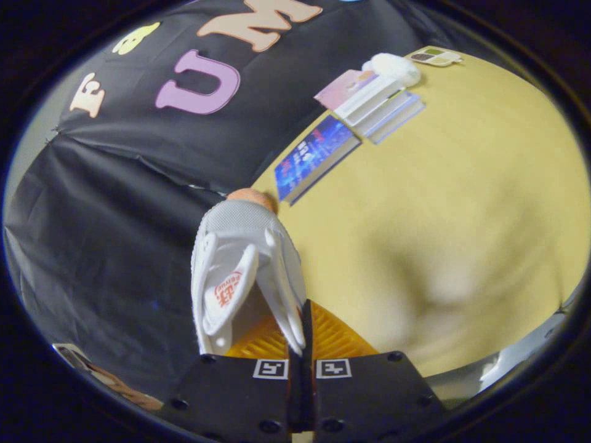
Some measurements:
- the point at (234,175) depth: 92.9 centimetres
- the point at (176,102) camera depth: 56.9 centimetres
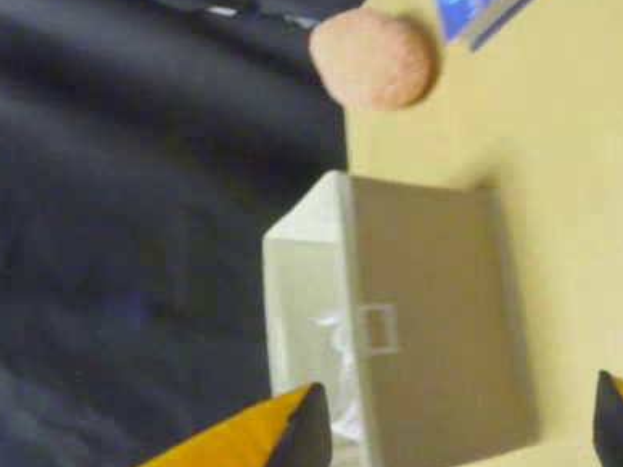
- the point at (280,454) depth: 11.5 centimetres
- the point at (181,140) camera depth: 90.2 centimetres
